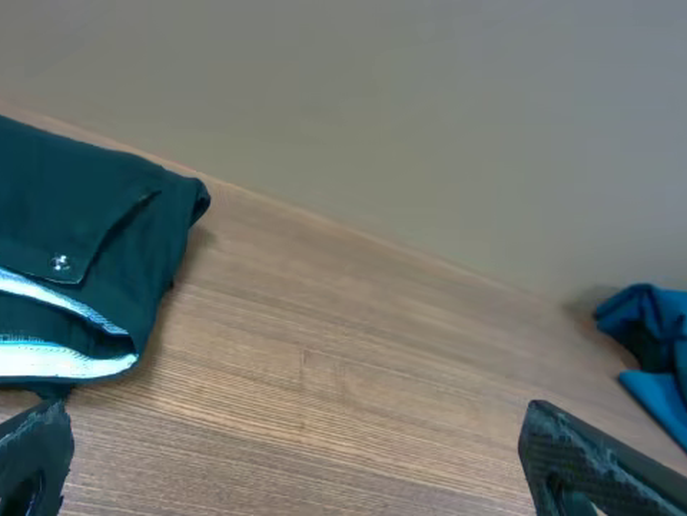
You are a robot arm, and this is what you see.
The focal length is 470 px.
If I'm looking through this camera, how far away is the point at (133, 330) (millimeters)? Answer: 273 mm.
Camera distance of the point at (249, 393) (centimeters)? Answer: 32.2 cm.
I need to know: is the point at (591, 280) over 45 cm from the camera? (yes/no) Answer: Yes.
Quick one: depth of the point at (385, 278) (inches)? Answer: 22.2 in.
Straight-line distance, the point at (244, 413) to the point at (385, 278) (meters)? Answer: 0.294 m.
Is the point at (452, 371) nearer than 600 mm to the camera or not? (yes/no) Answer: Yes.
